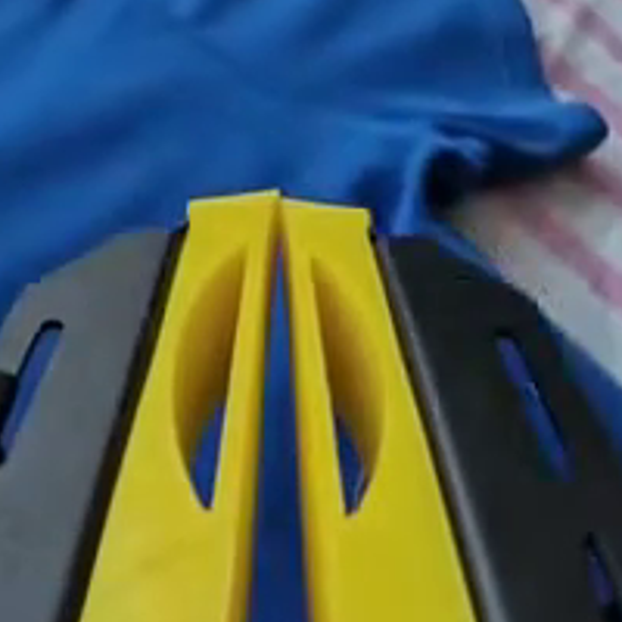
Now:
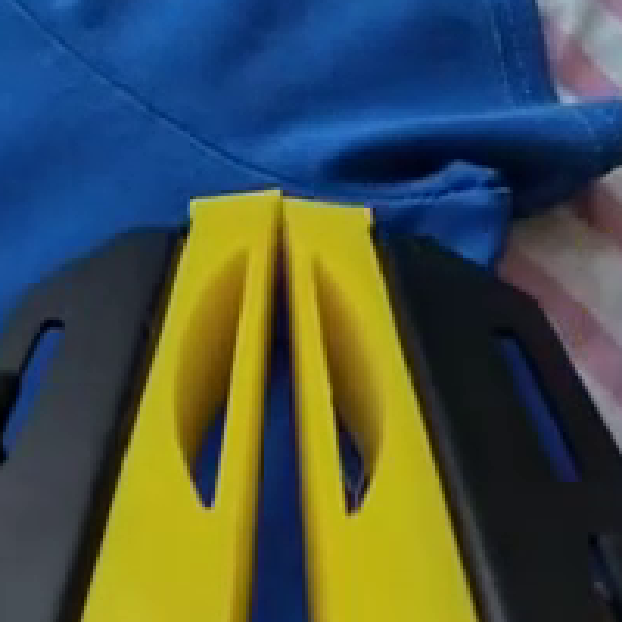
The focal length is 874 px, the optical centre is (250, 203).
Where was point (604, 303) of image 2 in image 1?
[583, 227]
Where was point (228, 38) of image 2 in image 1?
[303, 39]
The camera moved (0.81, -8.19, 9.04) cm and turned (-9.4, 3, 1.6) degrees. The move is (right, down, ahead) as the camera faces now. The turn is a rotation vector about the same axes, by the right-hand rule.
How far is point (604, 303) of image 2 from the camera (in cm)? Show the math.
Match in image 1: (583, 227)
Lens distortion: too large to triangulate
Depth ≈ 25.8 cm
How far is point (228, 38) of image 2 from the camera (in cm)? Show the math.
Match in image 1: (303, 39)
Lens distortion: small
Without the rotation = (303, 39) rotated by (9.4, -3, -1.6) degrees = (252, -116)
Parallax in y = -116 − 38 = -154 px
Pixels from centre = -116 − 203 = -319 px
Depth = (focal length × move down − pixels from centre × move ahead) ÷ parallax = (874 × (-8.19) − (-319) × 9.04) ÷ (-154) = (-7158.06 − (-2883.76)) ÷ (-154) = -4274.3 ÷ (-154) = 27.8 cm
